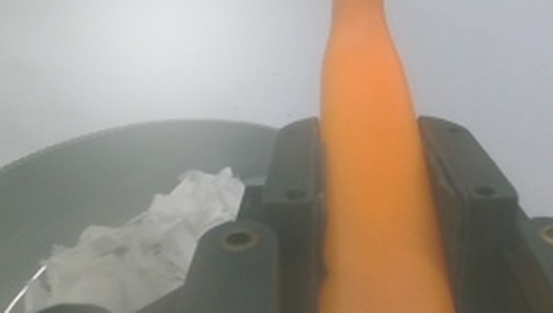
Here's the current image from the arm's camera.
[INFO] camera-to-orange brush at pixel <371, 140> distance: 10.0 cm
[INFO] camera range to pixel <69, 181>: 18.9 cm
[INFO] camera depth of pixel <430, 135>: 10.0 cm
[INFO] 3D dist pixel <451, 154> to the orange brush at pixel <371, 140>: 1.8 cm
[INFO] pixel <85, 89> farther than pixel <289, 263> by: 20.6 cm
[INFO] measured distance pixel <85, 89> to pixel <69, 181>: 11.1 cm
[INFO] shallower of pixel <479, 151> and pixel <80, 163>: pixel <479, 151>
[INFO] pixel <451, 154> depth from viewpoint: 8.8 cm
